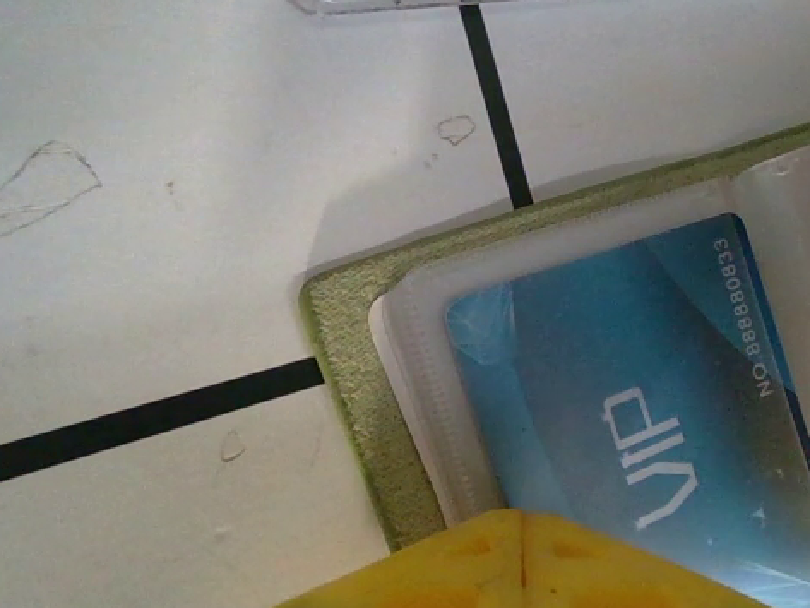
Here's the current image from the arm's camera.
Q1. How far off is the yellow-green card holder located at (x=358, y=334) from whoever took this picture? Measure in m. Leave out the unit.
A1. 0.094

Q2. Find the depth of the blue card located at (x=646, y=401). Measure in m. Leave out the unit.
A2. 0.103

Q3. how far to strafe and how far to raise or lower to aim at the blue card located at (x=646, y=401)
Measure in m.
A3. right 0.020, then up 0.013

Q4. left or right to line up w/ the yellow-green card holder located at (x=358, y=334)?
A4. left

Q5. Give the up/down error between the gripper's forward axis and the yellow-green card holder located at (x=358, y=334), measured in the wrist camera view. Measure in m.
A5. up 0.027

